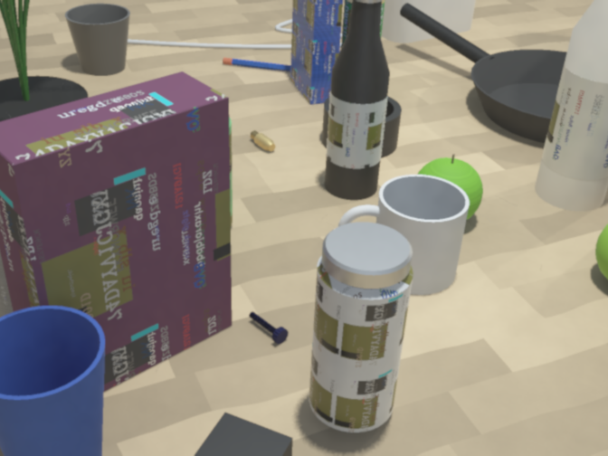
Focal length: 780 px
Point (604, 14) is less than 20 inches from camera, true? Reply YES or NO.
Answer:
NO
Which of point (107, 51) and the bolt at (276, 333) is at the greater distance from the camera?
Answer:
point (107, 51)
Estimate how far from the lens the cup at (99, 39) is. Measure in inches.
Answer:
41.9
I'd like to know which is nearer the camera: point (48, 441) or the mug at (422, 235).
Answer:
point (48, 441)
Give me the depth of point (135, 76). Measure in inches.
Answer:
43.6
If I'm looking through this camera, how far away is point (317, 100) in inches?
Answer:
41.4
